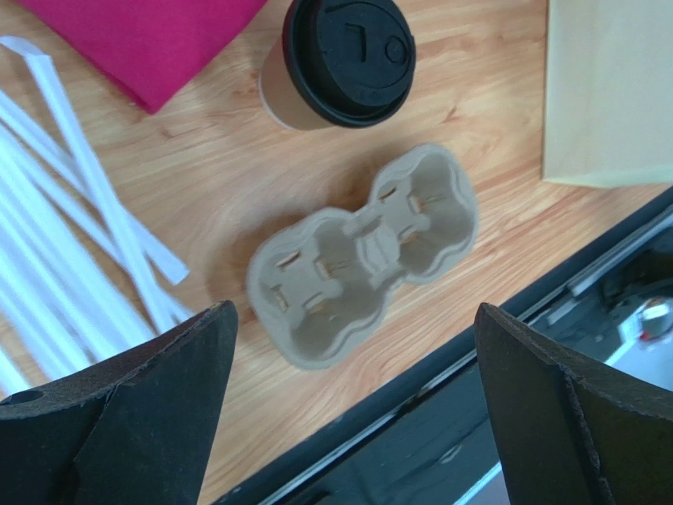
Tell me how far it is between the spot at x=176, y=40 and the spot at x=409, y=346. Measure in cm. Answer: I get 30.9cm.
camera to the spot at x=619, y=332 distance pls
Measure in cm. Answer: Somewhere near 58.0cm.
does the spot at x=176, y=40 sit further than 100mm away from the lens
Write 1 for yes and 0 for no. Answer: 1
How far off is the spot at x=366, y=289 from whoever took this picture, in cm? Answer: 36.3cm, roughly.
